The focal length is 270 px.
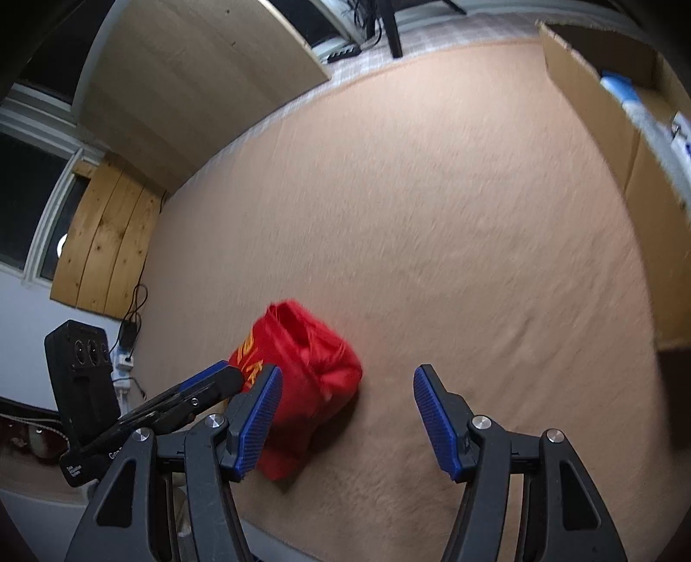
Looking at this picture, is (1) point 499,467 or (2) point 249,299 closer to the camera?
(1) point 499,467

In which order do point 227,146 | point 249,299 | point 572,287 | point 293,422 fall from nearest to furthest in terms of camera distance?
point 572,287
point 293,422
point 249,299
point 227,146

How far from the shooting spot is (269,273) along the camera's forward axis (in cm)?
24.3

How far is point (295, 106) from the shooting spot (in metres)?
0.32

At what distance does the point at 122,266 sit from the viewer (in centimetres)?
52.8

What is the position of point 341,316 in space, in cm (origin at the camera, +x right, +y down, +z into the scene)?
(-0.3, 1.1, 18.8)

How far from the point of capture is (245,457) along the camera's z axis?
6.5 cm

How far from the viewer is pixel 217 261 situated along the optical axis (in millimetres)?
307

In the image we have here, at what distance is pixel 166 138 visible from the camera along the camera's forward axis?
1.298 ft

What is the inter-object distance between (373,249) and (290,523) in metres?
0.24

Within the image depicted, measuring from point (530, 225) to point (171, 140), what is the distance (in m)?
0.63

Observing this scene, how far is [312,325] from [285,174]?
0.638ft

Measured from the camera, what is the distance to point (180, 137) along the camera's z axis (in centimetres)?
39.8

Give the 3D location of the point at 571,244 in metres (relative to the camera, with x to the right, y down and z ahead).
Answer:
(0.130, -0.033, 0.111)

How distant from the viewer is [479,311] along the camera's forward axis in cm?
13.7

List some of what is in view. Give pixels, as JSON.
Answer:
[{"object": "wooden panel", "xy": [108, 242]}]

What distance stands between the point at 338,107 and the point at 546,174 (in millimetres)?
240

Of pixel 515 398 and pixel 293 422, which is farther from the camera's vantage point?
pixel 293 422
